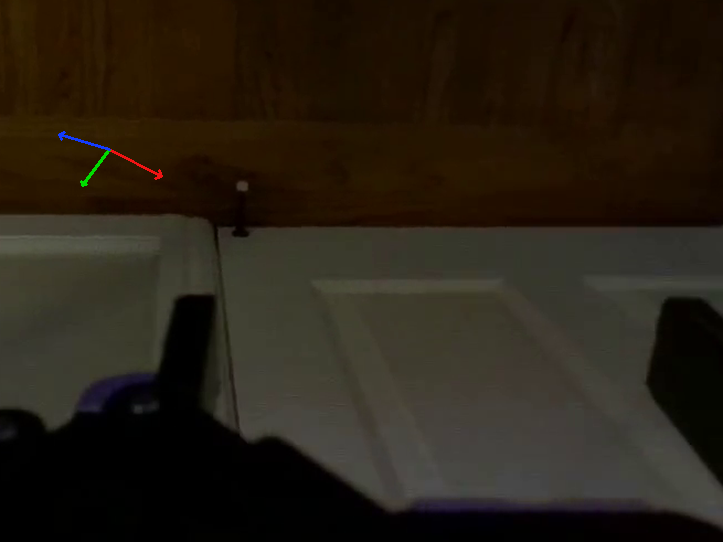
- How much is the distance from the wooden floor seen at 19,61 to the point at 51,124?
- 0.092 meters
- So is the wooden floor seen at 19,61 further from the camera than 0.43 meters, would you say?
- yes
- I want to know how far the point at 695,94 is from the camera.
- 1.279 meters
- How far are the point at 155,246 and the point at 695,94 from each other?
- 0.845 meters
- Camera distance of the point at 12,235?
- 1.034 meters
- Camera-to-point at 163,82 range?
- 1.099 meters
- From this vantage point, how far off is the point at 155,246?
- 1.049 meters
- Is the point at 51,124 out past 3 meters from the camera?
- no
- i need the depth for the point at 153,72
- 1.091 meters
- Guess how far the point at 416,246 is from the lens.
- 1.165 meters
